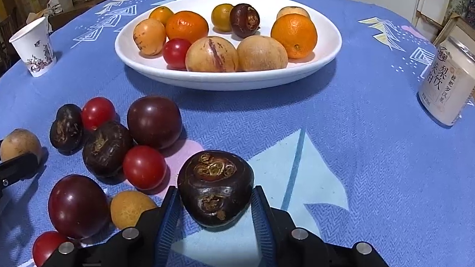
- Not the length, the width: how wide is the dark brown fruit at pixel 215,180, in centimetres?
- Roughly 4.1 centimetres.
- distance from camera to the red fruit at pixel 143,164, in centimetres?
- Roughly 12.4 centimetres.
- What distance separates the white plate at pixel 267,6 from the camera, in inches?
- Roughly 11.4 inches.
